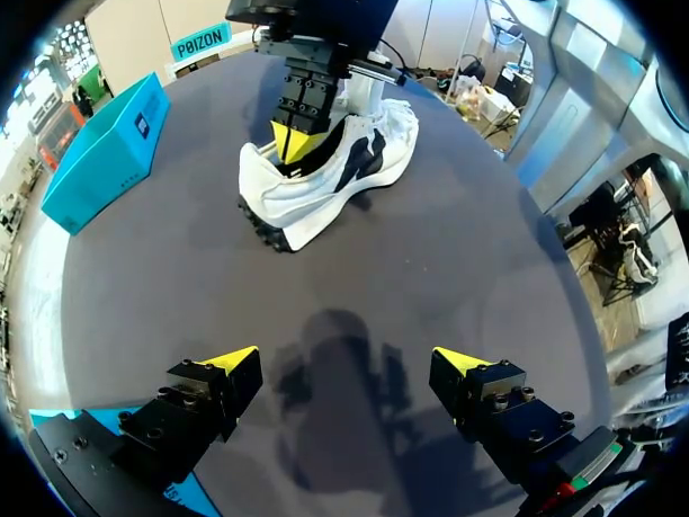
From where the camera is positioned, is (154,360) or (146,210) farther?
(146,210)

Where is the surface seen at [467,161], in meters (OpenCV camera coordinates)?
(0.208, -0.165, 0.340)

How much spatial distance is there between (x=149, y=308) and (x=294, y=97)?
0.304 m

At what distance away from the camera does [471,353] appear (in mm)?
223

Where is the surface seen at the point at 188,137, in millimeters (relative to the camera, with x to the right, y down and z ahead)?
(-324, -251, 369)

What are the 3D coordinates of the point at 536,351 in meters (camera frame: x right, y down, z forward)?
(0.252, 0.122, 0.219)

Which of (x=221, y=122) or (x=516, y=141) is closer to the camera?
(x=221, y=122)

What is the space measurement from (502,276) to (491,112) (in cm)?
220.3

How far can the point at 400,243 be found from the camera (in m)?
0.275

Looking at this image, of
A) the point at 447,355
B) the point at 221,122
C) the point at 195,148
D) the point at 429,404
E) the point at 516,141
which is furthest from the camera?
the point at 516,141

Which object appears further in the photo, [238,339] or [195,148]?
[195,148]

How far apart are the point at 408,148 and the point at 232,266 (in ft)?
0.901

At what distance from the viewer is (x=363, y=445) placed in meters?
0.186

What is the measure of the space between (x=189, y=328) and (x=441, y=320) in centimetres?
28.9

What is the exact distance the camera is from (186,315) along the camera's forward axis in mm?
234

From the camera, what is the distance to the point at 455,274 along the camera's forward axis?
0.855 feet

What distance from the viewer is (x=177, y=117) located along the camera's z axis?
0.413 meters

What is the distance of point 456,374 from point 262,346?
0.206 meters

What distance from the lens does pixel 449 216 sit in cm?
29.3

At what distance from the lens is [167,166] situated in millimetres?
337

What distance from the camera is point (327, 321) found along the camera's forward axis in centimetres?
23.8

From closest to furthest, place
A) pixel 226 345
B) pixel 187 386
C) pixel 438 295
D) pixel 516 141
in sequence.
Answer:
pixel 187 386
pixel 226 345
pixel 438 295
pixel 516 141

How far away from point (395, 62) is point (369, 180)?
8.149 feet
